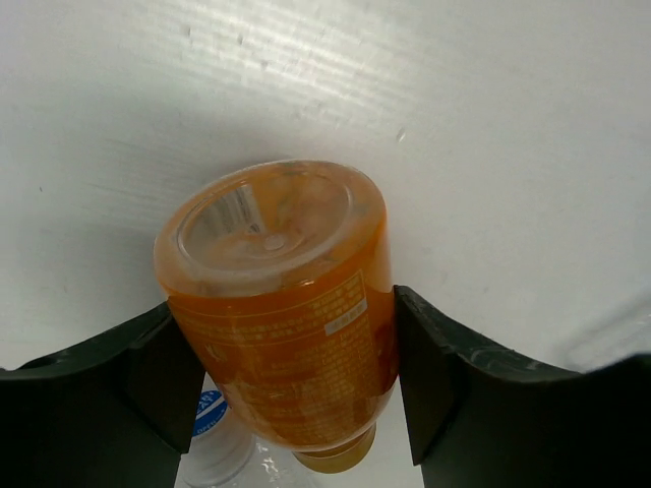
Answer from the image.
Input: How long is the orange bottle please?
a: 5.5 centimeters
b: 9.0 centimeters
Output: b
Input: distance from camera to the orange bottle?
a: 19.1 centimeters
b: 10.8 centimeters
Output: b
Input: Would you say the orange bottle is wider than 10 centimeters?
a: Yes
b: No
Output: b
